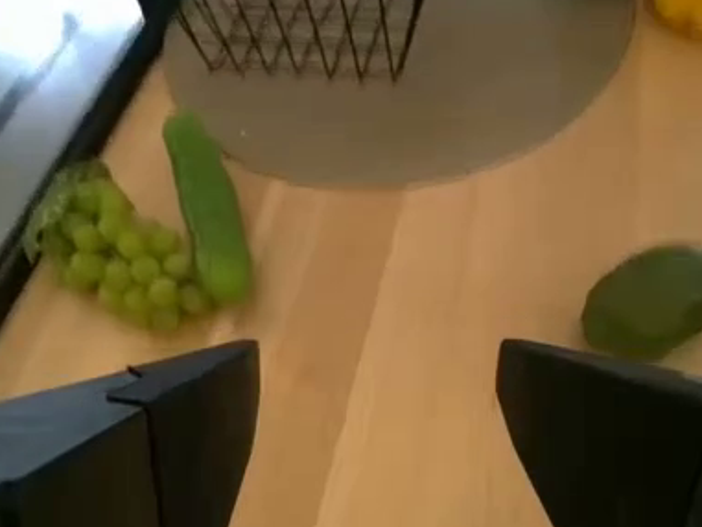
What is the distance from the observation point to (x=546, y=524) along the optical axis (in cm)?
28.4

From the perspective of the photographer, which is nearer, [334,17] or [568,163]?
[568,163]

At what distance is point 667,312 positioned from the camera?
0.972 ft

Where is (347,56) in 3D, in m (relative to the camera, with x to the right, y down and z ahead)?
(-0.004, -0.175, 0.508)

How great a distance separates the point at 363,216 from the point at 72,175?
0.197m

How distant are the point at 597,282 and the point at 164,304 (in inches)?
9.57

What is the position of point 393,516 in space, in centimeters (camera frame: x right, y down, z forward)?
(2.1, 12.5, 29.3)

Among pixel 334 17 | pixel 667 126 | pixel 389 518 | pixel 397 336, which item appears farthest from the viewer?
pixel 334 17

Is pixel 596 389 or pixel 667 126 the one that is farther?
pixel 667 126

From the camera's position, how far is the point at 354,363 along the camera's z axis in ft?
1.123

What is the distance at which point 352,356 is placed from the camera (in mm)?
346

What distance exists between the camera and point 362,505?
0.298 m

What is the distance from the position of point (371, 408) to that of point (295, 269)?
105 mm

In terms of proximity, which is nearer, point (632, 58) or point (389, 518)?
point (389, 518)

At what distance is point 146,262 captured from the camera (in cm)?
35.2

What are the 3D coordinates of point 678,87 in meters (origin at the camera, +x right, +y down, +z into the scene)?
(0.228, -0.122, 0.425)

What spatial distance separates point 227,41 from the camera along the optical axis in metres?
0.543

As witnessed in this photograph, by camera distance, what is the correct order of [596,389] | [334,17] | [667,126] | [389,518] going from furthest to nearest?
[334,17]
[667,126]
[389,518]
[596,389]

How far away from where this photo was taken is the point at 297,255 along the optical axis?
1.278ft

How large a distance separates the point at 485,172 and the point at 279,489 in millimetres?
243

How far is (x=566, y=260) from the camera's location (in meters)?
0.363

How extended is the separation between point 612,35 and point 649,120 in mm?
91

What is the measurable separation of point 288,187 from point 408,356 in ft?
0.511
